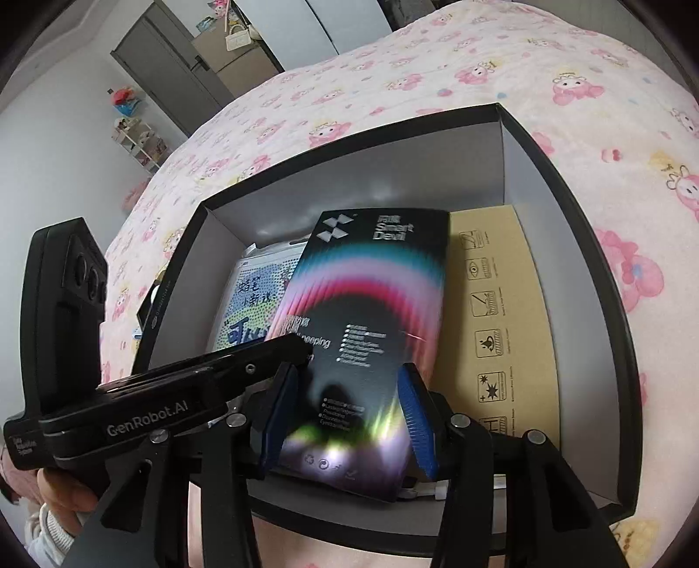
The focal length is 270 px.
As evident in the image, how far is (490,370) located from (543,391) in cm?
3.9

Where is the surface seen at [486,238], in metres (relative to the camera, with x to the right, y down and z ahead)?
(0.109, -0.047, 0.185)

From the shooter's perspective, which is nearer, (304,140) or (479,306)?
(479,306)

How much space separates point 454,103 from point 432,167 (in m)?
0.23

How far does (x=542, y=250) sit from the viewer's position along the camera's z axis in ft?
0.47

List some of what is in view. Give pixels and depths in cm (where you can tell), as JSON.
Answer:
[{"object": "pink patterned bedspread", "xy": [480, 74]}, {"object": "tan card", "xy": [502, 306], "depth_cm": 15.9}]

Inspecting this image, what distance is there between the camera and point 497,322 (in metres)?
0.16

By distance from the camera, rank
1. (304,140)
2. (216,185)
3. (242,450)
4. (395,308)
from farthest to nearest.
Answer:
(216,185) → (304,140) → (395,308) → (242,450)

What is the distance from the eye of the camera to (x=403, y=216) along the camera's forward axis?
7.01 inches

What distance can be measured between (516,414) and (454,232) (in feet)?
0.47

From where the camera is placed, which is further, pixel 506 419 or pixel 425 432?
pixel 506 419

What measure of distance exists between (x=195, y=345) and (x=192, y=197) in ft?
1.46

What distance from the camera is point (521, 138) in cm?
12.0

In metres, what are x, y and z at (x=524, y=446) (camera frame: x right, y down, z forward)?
(0.054, 0.045, 0.059)

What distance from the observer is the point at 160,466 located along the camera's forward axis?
1.97 inches

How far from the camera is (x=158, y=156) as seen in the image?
6.116 feet

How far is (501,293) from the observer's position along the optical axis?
0.533 feet

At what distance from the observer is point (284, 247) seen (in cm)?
25.6
